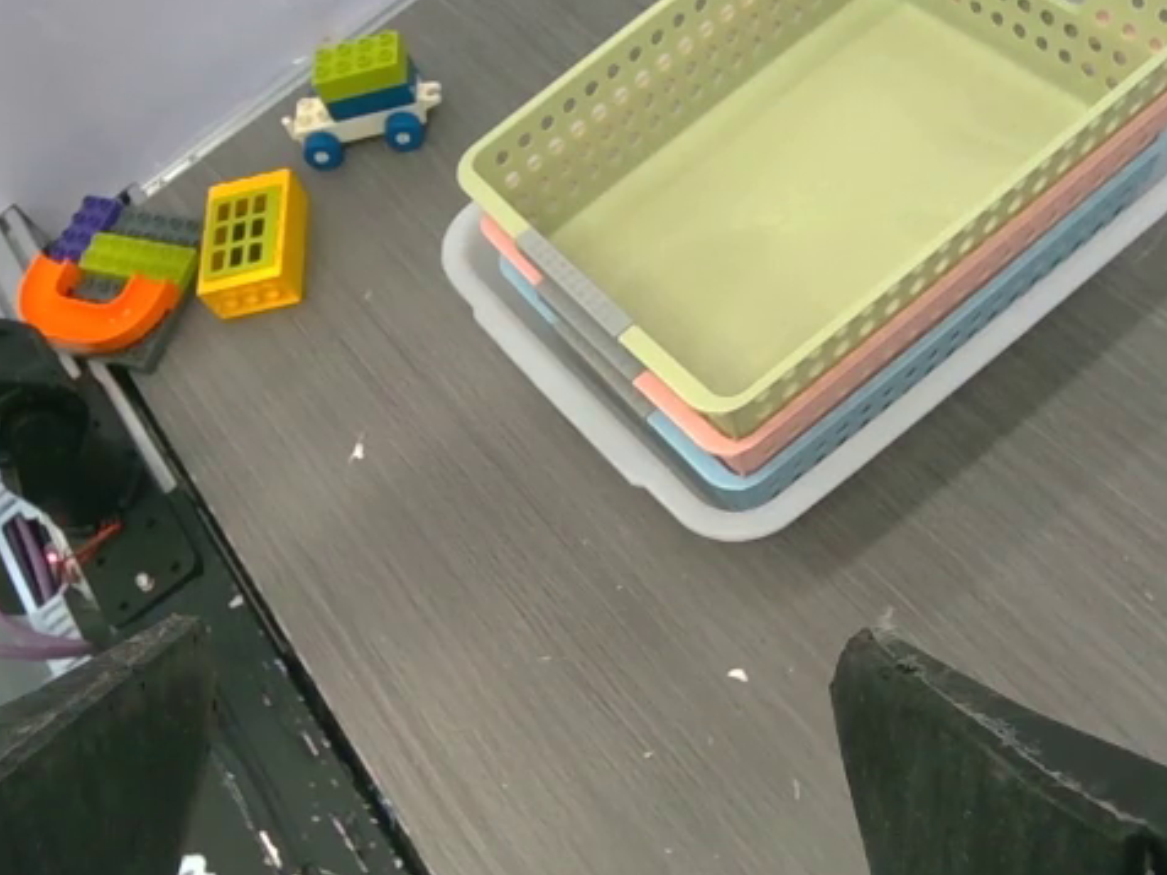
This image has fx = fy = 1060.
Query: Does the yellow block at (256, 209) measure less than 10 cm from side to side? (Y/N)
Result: Y
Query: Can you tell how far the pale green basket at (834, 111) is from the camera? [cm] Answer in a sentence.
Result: The photo places the pale green basket at (834, 111) at a depth of 58.4 cm.
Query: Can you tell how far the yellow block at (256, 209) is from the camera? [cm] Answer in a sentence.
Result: By my estimate, the yellow block at (256, 209) is 74.7 cm from the camera.
